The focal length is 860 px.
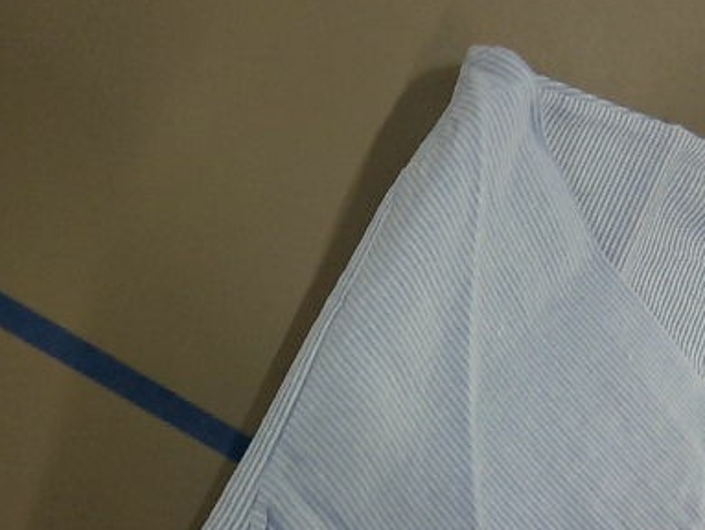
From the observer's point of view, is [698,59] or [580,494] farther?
[698,59]

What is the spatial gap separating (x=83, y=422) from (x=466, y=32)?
216mm

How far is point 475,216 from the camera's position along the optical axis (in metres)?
0.342

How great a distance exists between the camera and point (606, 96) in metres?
0.379

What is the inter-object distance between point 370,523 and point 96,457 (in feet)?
0.331

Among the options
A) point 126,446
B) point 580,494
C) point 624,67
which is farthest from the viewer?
point 624,67

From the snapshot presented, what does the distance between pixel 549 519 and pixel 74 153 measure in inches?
8.85

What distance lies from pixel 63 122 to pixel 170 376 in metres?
0.095

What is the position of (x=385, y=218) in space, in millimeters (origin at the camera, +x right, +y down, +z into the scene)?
(13, -18, 329)

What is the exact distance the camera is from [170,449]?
0.955ft

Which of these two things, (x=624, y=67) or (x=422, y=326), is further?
(x=624, y=67)

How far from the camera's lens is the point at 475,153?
1.135ft

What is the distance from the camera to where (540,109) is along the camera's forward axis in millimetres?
363

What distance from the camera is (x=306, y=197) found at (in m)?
0.323

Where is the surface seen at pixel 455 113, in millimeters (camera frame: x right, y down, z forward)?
(41, -61, 345)

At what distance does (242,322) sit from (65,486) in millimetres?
81

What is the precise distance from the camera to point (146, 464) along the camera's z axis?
11.32 inches

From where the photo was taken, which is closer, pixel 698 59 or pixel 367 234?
pixel 367 234

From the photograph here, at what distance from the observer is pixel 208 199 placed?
0.309 meters

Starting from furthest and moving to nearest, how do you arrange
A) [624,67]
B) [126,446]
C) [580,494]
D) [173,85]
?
[624,67], [580,494], [173,85], [126,446]

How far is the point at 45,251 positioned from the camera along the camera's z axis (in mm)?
286

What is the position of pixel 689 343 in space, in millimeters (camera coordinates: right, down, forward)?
(145, 34, 373)

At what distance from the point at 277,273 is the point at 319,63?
84 millimetres
